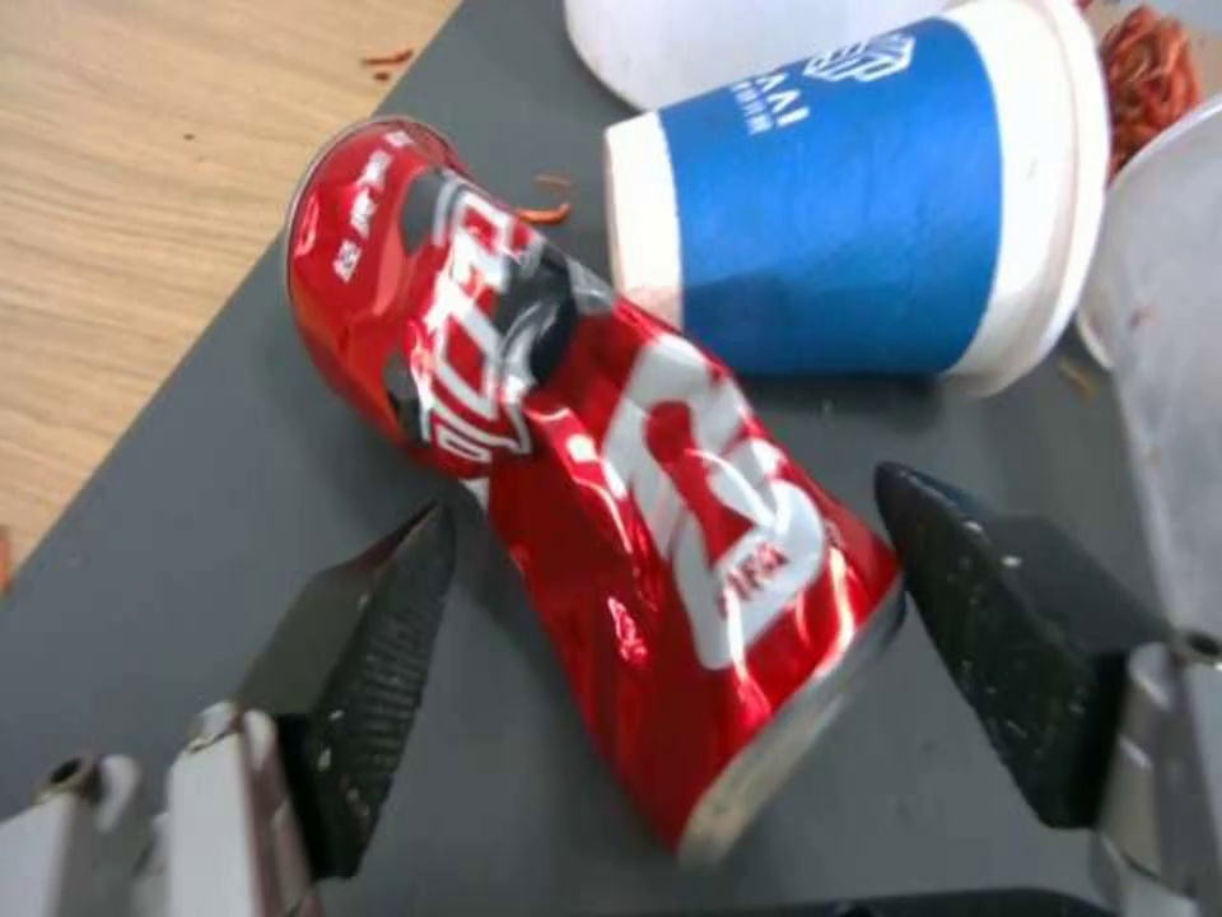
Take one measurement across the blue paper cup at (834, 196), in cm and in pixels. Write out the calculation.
True span ≈ 12.1 cm
Opposite edges: (607, 196), (1102, 196)
Span in the image = 1102 - 607 = 495 px
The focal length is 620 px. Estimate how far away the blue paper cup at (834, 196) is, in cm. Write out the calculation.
Distance = focal length * true span / span in the image = 620 * 12.1 / 495 = 15.2 cm
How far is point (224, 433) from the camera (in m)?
0.16
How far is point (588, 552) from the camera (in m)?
0.11
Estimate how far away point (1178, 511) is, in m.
0.15
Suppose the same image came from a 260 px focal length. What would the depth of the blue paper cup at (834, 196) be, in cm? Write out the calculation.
Distance = focal length * true span / span in the image = 260 * 12.1 / 495 = 6.4 cm
